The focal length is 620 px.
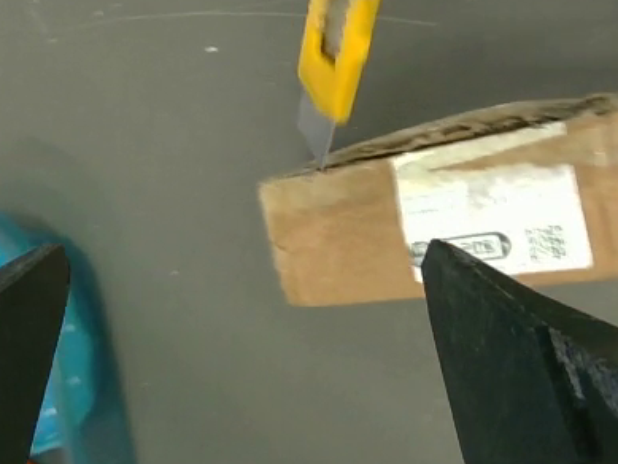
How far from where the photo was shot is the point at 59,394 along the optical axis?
0.438m

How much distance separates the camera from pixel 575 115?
26.7 centimetres

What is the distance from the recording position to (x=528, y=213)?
28.2 cm

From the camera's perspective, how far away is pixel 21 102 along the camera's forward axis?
19.95 inches

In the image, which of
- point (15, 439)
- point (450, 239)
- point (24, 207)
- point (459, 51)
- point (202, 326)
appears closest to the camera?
point (15, 439)

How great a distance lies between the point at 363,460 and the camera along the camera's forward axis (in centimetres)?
43.5

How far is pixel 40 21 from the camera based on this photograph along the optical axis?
478 mm

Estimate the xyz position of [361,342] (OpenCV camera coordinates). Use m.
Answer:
(0.033, 0.071, 0.417)

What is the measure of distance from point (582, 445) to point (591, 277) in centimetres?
21.2

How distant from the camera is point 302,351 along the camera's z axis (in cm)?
43.8

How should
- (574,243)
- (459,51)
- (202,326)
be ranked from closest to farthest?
(574,243) → (459,51) → (202,326)

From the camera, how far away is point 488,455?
0.383 feet

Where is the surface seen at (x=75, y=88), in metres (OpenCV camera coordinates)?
(-0.189, -0.116, 0.477)

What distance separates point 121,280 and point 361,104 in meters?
0.248

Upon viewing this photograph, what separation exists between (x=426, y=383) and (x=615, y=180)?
0.188 metres

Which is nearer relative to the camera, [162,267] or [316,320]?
[316,320]

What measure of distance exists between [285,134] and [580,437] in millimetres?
339

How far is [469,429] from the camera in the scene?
127 millimetres

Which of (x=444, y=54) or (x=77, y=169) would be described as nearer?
(x=444, y=54)

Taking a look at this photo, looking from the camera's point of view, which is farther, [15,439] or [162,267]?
[162,267]

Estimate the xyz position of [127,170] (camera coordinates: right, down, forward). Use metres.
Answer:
(-0.142, -0.048, 0.471)

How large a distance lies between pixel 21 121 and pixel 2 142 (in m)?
0.033

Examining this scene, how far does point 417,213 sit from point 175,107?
0.712 feet
